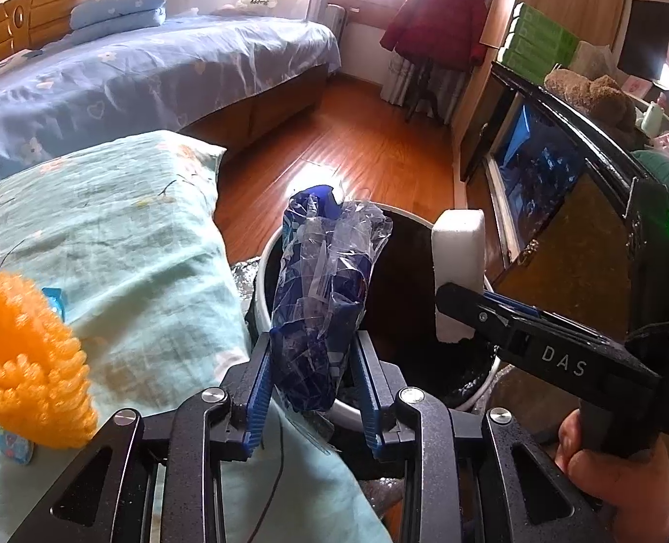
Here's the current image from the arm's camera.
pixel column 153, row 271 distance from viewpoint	15.4 centimetres
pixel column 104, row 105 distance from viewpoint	36.4 centimetres
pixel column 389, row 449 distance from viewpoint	6.8 centimetres
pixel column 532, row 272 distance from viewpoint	43.5 centimetres
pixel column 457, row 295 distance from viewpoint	16.2 centimetres
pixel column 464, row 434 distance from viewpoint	6.9 centimetres
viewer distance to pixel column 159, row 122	52.0 centimetres
